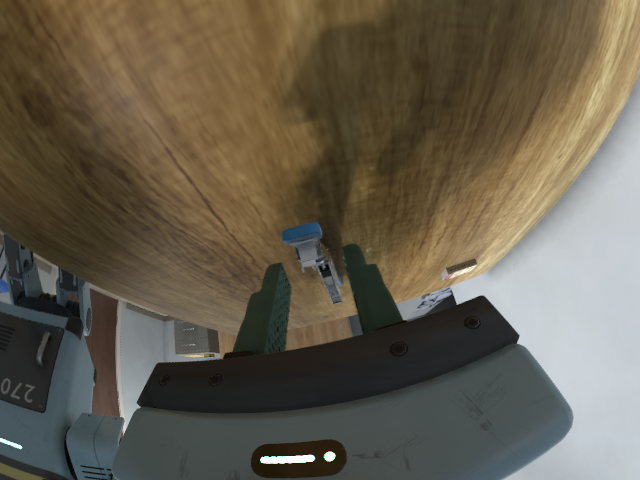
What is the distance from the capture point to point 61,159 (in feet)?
0.24

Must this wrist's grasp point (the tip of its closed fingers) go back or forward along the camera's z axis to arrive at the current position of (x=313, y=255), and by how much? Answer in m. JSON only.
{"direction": "back", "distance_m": 0.023}

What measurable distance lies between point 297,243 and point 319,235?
12 mm

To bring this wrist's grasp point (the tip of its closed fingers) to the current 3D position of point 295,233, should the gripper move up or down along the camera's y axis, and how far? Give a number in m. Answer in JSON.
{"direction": "up", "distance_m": 0.020}

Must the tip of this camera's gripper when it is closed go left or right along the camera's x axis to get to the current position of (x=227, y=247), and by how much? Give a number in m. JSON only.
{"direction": "left", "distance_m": 0.069}

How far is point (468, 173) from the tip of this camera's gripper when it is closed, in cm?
13.2

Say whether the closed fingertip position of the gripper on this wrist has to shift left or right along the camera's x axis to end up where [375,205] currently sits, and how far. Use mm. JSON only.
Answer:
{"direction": "right", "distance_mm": 42}

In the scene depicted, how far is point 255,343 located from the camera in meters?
0.09

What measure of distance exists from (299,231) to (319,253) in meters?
0.08

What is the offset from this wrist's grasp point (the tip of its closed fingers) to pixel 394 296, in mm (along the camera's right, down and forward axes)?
(145, 91, 296)

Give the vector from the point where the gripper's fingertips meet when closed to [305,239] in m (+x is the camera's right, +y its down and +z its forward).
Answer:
(-0.005, -0.017, -0.026)

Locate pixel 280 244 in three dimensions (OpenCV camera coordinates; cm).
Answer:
(-3.1, 0.4, 19.4)

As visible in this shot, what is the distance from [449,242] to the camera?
0.27 metres

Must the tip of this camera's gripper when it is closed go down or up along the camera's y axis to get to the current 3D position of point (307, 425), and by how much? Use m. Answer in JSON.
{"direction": "down", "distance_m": 0.021}

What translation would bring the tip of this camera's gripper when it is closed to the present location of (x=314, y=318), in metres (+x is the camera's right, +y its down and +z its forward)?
(-0.008, 0.138, 0.318)

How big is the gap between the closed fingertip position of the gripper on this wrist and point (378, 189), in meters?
0.07

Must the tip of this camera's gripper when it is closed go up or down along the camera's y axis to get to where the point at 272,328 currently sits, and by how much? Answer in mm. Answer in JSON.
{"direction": "down", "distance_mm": 20}

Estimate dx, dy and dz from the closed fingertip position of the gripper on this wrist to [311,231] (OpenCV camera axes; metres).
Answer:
(-0.001, -0.021, -0.035)

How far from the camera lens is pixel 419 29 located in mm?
67
